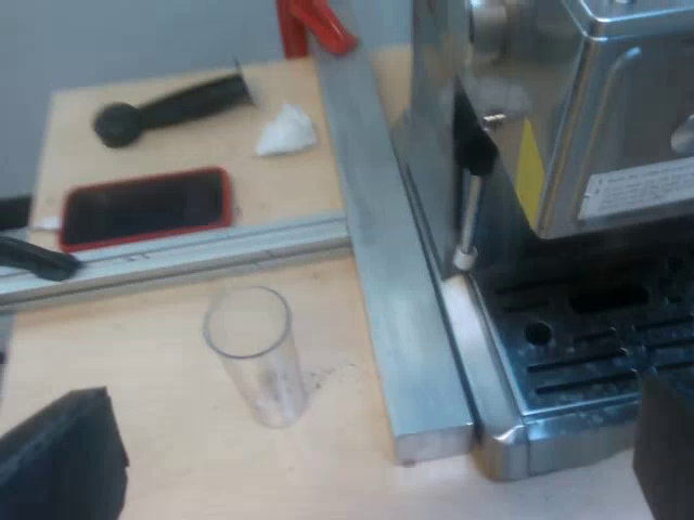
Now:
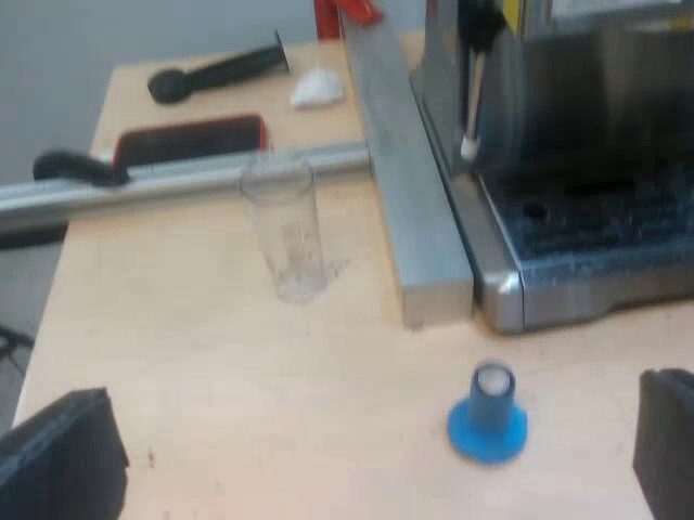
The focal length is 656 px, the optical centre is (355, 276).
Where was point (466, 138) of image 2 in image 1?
[461, 252]
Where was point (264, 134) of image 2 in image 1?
[228, 198]
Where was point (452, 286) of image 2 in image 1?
[449, 432]
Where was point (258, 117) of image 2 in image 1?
[221, 174]
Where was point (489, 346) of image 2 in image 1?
[489, 490]
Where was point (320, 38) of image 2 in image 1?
[286, 55]
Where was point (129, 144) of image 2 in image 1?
[77, 207]
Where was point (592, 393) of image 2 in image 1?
out of view
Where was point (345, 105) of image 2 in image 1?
[318, 149]
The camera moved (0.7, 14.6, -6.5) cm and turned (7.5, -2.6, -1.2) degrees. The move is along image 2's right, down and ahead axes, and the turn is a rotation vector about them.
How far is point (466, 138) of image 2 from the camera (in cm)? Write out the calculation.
Match in image 1: (461, 252)
Lens distortion: small
Corrected for the turn = (461, 252) rotated by (-7.5, 2.6, 1.2) degrees = (492, 341)
Disparity in y = 341 - 138 = 203 px
Pixels from centre = 341 - 276 = 65 px
Depth = (focal length * move down - pixels from centre * move ahead) / disparity = (656 * 14.6 - 65 * (-6.5)) / 203 = (9577.6 - (-422.5)) / 203 = 10000.1 / 203 = 49.3 cm
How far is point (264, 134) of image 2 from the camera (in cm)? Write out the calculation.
Match in image 1: (228, 198)
Lens distortion: small
Corrected for the turn = (228, 198) rotated by (-7.5, 2.6, 1.2) degrees = (260, 282)
Disparity in y = 282 - 134 = 148 px
Pixels from centre = 282 - 276 = 6 px
Depth = (focal length * move down - pixels from centre * move ahead) / disparity = (656 * 14.6 - 6 * (-6.5)) / 148 = (9577.6 - (-39)) / 148 = 9616.6 / 148 = 65.0 cm
